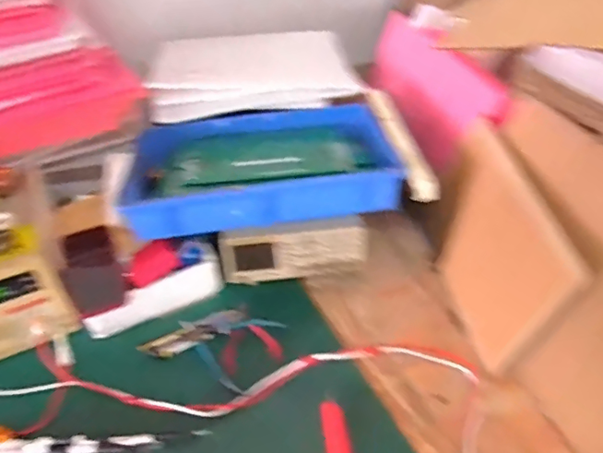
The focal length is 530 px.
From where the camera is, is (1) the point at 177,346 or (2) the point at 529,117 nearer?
(2) the point at 529,117

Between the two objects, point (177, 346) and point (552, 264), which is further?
point (177, 346)

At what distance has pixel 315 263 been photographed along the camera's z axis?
80.9cm

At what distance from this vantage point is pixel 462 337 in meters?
0.802

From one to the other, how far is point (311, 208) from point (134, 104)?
38.3 cm

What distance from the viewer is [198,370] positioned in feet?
2.551

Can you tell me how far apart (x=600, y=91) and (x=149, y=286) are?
633mm

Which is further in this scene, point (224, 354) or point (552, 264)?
point (224, 354)

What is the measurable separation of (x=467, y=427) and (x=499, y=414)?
55 millimetres

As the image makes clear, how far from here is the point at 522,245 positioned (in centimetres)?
70.1

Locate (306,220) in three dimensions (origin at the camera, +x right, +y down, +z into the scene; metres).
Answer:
(0.008, -0.010, 0.796)

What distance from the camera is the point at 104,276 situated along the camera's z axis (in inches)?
32.32

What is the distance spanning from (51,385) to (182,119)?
477 millimetres

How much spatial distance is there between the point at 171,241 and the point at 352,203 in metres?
0.286

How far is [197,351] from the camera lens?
30.87 inches

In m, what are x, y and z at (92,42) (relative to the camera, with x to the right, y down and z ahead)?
(-0.331, -0.291, 0.822)

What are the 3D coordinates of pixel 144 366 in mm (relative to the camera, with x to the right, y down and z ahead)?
(-237, 211, 793)

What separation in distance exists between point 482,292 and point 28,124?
0.798 metres

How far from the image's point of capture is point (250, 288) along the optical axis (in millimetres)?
843

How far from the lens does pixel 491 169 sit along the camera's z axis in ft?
2.458

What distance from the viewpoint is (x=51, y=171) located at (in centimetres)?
94.3
